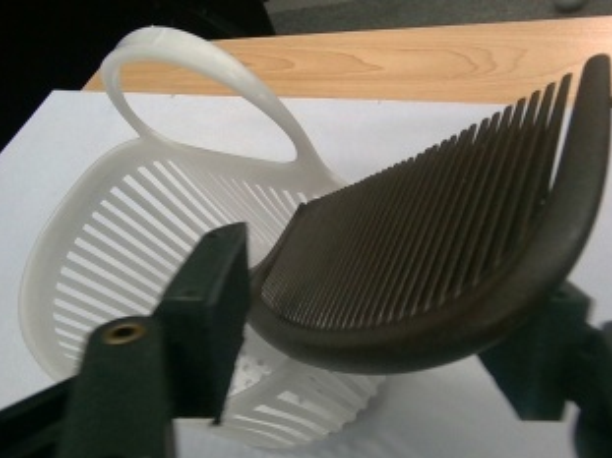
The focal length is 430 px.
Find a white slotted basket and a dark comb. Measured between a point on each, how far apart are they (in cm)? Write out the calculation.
White slotted basket: at (166, 189), depth ≈ 20.6 cm
Dark comb: at (396, 309), depth ≈ 5.8 cm
Gap in the image plane ≈ 8.9 cm
Depth gap = 20.6 - 5.8 = 14.8 cm
Total distance = sqrt(gap in the image plane^2 + depth gap^2) = sqrt(8.9^2 + 14.8^2) = 17.3 cm
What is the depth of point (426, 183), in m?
0.07
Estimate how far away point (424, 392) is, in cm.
17.9
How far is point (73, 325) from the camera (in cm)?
18.3
